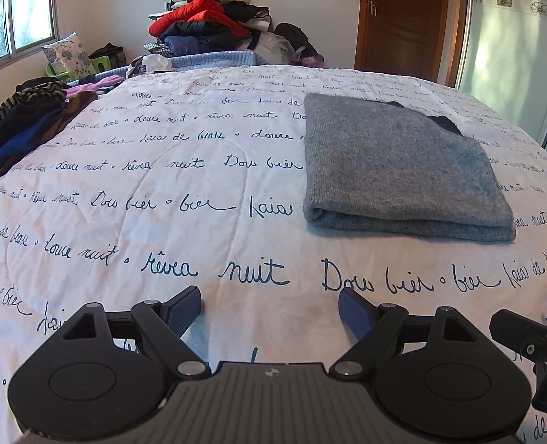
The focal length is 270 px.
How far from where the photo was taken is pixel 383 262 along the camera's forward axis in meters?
0.17

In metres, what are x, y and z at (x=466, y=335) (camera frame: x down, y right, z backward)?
(0.037, 0.063, -0.064)

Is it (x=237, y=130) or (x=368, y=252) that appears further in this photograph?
(x=237, y=130)

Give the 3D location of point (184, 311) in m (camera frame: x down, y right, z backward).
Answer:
(0.042, -0.042, -0.116)

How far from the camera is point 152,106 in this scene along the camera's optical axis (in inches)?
16.13

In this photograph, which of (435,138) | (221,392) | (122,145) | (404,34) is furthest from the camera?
(404,34)

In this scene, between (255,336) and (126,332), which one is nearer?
(126,332)

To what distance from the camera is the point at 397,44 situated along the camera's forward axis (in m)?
1.93

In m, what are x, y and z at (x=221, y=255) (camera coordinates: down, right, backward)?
(0.023, -0.036, -0.179)

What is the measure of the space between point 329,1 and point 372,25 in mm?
442

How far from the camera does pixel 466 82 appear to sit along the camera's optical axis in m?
1.07

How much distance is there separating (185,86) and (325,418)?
1.882 feet

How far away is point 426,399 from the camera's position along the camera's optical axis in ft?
0.15

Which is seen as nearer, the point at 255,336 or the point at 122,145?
the point at 255,336

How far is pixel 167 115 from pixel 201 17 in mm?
1529

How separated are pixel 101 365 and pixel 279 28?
248.1cm

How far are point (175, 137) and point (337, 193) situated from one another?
23.3cm

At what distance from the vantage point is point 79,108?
0.43 metres

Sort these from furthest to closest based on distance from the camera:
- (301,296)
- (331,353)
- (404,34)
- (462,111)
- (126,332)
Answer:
(404,34) > (462,111) > (301,296) > (331,353) > (126,332)

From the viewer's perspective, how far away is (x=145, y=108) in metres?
0.40

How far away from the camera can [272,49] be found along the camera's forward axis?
5.544ft

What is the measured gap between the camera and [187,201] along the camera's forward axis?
0.22 m

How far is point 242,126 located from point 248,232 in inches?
7.50
